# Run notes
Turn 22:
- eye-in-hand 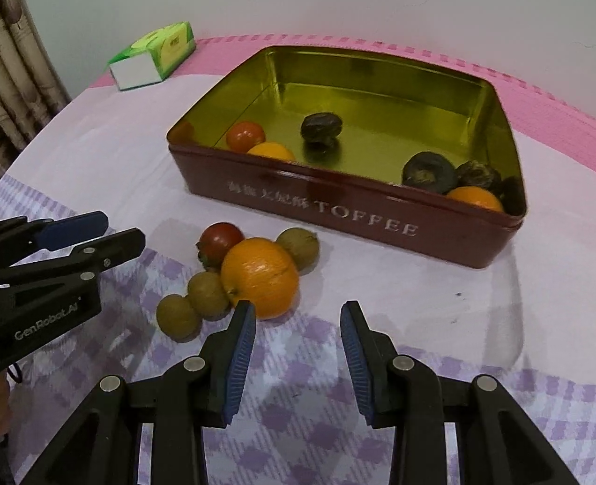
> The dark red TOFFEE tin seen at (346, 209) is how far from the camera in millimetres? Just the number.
160
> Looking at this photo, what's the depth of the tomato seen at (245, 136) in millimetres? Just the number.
205
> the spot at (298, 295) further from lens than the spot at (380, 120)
No
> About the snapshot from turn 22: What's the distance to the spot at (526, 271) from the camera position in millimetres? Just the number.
147
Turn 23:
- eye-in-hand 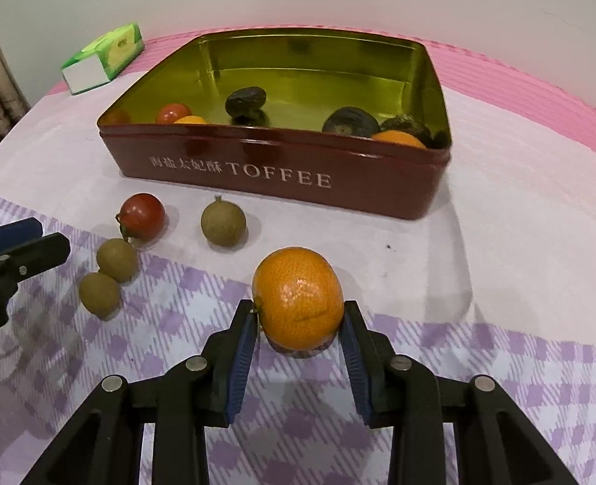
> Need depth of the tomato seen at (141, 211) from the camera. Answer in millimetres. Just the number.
146
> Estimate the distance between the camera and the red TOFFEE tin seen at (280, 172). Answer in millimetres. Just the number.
153
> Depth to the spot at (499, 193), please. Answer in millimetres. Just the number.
164
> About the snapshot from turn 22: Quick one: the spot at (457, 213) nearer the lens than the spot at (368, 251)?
Yes
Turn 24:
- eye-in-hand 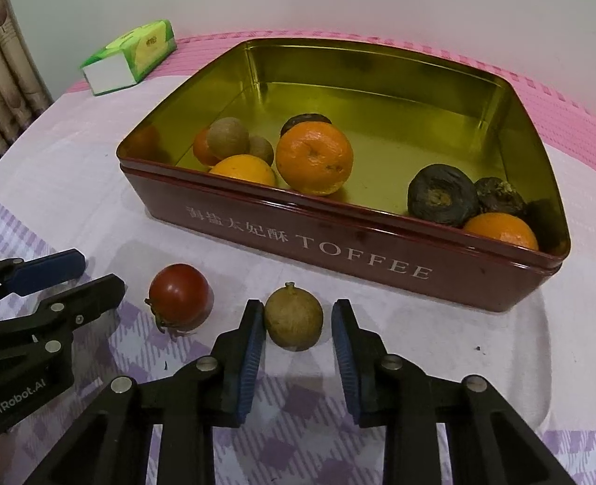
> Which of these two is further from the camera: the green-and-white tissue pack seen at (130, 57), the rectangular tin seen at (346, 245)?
green-and-white tissue pack
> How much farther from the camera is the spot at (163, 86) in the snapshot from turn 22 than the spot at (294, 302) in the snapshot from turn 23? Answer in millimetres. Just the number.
237
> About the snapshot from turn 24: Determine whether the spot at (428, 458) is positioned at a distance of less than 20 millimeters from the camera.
No
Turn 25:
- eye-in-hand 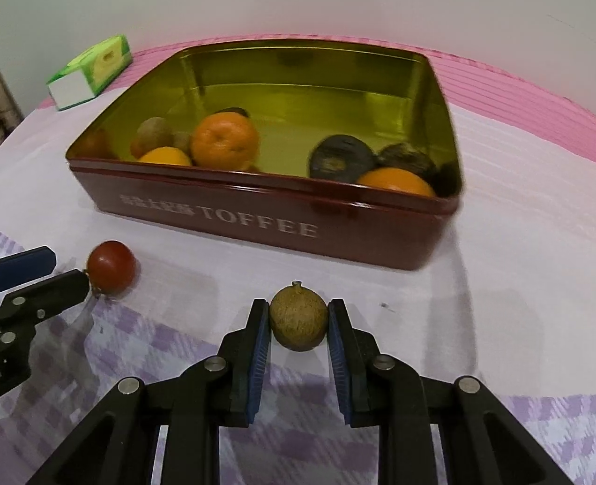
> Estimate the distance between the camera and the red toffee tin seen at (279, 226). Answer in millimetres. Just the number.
133
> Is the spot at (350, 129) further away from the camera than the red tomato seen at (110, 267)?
Yes
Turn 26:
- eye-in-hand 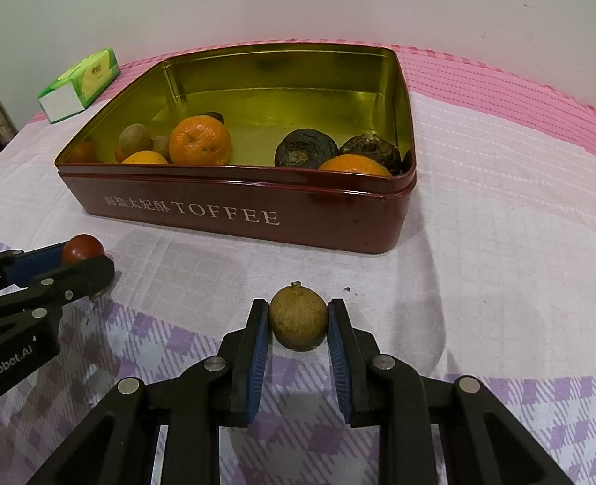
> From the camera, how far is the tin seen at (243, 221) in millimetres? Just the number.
144
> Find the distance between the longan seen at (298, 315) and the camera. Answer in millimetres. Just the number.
109
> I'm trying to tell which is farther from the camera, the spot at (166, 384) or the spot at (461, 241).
spot at (461, 241)
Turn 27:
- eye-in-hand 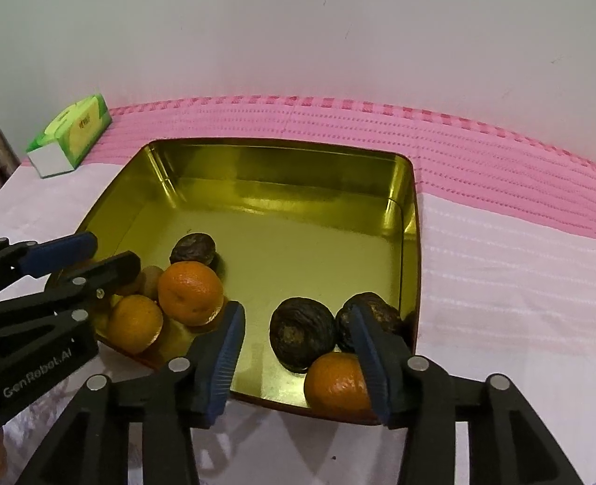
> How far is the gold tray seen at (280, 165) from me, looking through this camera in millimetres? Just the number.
232
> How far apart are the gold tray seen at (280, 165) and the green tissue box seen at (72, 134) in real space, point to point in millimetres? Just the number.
331
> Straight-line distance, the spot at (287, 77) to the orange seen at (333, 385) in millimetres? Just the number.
354
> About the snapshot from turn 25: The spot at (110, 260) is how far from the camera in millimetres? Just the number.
126
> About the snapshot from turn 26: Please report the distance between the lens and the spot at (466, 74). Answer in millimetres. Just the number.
269
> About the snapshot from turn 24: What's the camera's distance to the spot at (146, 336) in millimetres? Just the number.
127
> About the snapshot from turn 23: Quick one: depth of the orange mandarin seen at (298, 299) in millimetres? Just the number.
102
